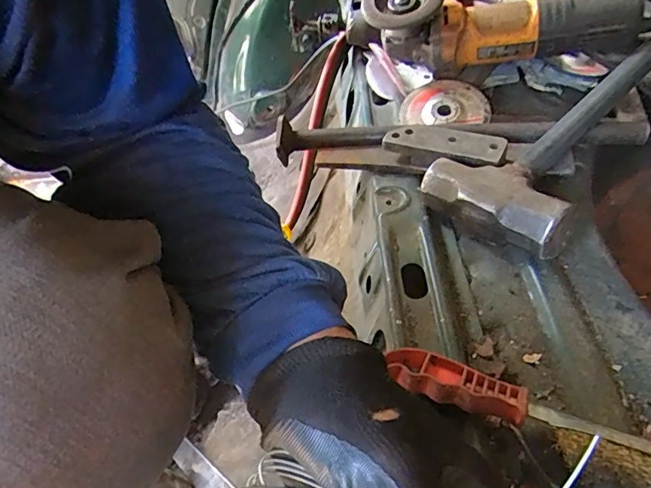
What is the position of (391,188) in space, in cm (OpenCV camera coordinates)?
(6.5, -5.5, 48.6)

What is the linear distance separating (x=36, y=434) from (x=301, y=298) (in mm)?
126

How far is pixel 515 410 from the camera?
290mm

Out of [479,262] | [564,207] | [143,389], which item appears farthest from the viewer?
[479,262]

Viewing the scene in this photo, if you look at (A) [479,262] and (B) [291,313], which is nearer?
(B) [291,313]

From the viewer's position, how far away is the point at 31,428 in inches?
6.38

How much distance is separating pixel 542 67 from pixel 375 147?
0.26 metres

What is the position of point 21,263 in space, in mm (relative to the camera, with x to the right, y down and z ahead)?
(-108, 7, 180)

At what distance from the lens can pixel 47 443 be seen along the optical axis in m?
0.17

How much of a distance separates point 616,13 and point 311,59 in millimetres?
557

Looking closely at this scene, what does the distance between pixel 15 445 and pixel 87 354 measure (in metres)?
0.03

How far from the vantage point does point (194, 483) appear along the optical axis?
1.807 feet

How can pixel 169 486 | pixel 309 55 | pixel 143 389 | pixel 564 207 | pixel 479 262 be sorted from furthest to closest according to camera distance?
pixel 309 55
pixel 169 486
pixel 479 262
pixel 564 207
pixel 143 389

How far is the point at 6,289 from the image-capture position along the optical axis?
0.562 ft

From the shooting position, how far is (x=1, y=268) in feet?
0.58

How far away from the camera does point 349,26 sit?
0.68m

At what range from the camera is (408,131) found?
50.2 cm

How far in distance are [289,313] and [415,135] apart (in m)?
0.30

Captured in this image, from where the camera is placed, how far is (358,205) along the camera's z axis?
1.786ft

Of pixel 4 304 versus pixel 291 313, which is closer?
pixel 4 304

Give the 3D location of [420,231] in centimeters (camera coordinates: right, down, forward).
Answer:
(8.5, -1.1, 43.8)

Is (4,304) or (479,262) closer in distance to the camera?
(4,304)

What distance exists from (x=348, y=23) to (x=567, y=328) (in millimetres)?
510
